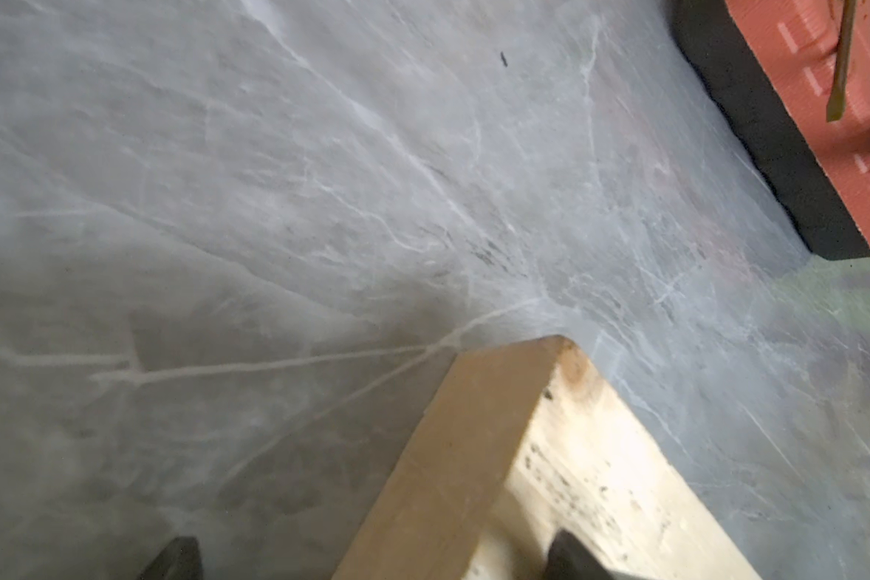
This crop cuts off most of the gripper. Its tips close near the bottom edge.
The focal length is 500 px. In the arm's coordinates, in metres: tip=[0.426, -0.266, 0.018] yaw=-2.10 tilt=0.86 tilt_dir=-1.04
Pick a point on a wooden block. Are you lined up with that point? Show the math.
Wooden block: at (466, 538)
Spot straight below the gripper: (314, 542)
Error right in the image ≈ 0.015 m
Error up in the image ≈ 0.005 m
Image right, in the arm's axes = (cos(yaw), sin(yaw)) = (cos(-2.10), sin(-2.10)) = (-0.505, -0.863)
Image up, in the arm's axes = (-sin(yaw), cos(yaw)) = (0.863, -0.505)
Move = error right * image right + error up * image up = 0.015 * (-0.505, -0.863) + 0.005 * (0.863, -0.505) = (-0.003, -0.015) m
Target = tip + move = (0.426, -0.266) + (-0.003, -0.015) = (0.423, -0.281) m
Length of the move = sqrt((-0.003)^2 + (-0.015)^2) = 0.015 m
Lined up (within 0.02 m)? 0.015 < 0.02, so yes
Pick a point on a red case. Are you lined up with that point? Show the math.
Red case: at (789, 71)
Spot straight below the gripper: (314, 542)
Error right in the image ≈ 0.250 m
Error up in the image ≈ 0.192 m
Image right, in the arm's axes = (cos(yaw), sin(yaw)) = (cos(-2.10), sin(-2.10)) = (-0.505, -0.863)
Image up, in the arm's axes = (-sin(yaw), cos(yaw)) = (0.863, -0.505)
Move = error right * image right + error up * image up = 0.250 * (-0.505, -0.863) + 0.192 * (0.863, -0.505) = (0.039, -0.313) m
Target = tip + move = (0.426, -0.266) + (0.039, -0.313) = (0.465, -0.579) m
Length of the move = sqrt(0.039^2 + (-0.313)^2) = 0.315 m
Lined up (within 0.02 m)? 0.315 >= 0.02, so no
